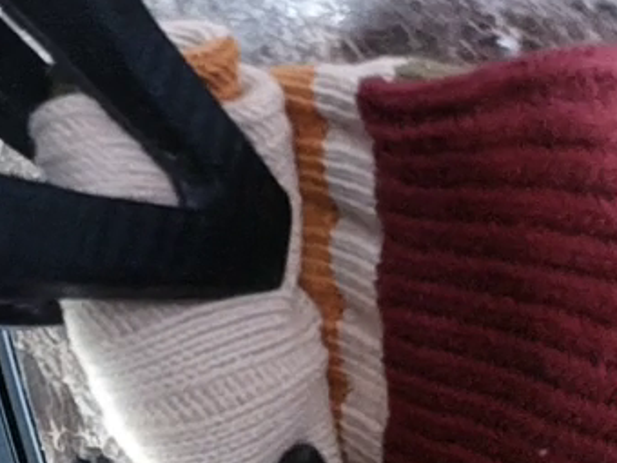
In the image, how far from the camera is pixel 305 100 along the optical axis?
3.20 inches

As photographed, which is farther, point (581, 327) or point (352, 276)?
point (352, 276)

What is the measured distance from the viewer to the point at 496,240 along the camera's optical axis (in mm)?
65

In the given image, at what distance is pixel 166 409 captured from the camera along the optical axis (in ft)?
0.229

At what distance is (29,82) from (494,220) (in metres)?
0.065

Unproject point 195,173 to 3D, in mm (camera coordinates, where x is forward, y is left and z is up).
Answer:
(72, 13, 7)

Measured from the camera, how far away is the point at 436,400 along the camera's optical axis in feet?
0.241

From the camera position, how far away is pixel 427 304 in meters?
0.073

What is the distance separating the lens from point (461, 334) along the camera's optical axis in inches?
2.74

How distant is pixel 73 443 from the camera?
14.5 centimetres

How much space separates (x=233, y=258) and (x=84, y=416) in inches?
3.62

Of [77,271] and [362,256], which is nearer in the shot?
[77,271]

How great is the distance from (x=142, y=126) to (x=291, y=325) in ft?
0.100

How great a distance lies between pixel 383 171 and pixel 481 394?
29mm

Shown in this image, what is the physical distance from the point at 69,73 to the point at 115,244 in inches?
0.97

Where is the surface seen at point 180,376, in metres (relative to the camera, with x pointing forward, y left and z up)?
(0.070, 0.015, -0.017)

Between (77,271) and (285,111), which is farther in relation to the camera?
(285,111)

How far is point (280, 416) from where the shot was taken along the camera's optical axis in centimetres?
7.5

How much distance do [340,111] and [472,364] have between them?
34 millimetres

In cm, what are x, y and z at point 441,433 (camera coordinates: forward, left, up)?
(7.3, -1.7, -2.4)

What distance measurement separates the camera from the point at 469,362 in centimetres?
6.9
